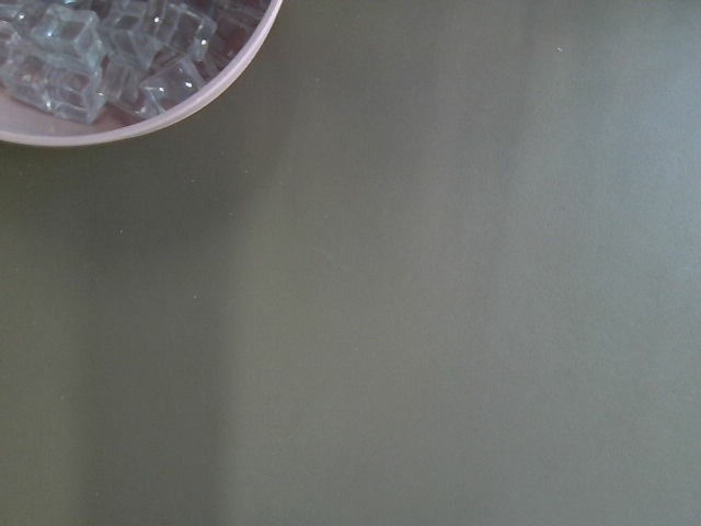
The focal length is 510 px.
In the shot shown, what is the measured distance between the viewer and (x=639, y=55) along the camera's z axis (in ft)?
1.021

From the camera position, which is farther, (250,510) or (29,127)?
(250,510)

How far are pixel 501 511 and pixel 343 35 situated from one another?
31.7cm

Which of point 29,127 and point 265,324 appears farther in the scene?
point 265,324

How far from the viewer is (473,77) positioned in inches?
12.06

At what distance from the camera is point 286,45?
0.298m

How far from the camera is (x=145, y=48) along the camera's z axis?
238 millimetres

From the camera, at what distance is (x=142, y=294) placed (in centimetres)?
30.5

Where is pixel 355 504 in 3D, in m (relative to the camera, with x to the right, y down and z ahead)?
(0.002, 0.157, 0.326)

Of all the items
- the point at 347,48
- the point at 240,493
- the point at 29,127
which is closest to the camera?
the point at 29,127

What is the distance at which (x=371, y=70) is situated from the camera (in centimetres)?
30.2

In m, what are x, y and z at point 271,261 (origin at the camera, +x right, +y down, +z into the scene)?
(-0.049, 0.000, 0.308)

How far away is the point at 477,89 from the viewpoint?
307 mm

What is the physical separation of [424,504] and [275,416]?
11.3 cm

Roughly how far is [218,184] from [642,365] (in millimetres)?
293

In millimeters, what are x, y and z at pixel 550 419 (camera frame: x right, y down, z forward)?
(129, 103, 329)

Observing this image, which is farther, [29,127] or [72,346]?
[72,346]

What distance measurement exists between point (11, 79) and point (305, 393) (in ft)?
0.757

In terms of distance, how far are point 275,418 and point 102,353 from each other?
11.2cm

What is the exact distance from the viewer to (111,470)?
314 mm

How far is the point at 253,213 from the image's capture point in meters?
0.305

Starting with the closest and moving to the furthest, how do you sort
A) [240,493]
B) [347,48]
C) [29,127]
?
[29,127]
[347,48]
[240,493]

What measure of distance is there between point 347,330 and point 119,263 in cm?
14.3
